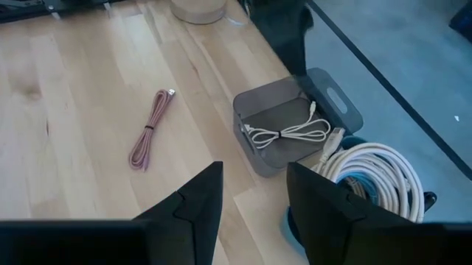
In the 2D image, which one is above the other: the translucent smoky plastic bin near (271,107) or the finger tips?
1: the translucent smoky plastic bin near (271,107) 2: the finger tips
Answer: 1
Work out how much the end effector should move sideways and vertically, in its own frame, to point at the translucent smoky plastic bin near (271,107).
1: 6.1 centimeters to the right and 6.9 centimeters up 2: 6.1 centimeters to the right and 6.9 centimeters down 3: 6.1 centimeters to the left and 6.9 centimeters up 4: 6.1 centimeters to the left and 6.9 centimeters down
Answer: 2
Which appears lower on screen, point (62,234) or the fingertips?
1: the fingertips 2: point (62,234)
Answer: 2
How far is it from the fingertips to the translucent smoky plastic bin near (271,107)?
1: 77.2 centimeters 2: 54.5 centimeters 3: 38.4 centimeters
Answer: 3
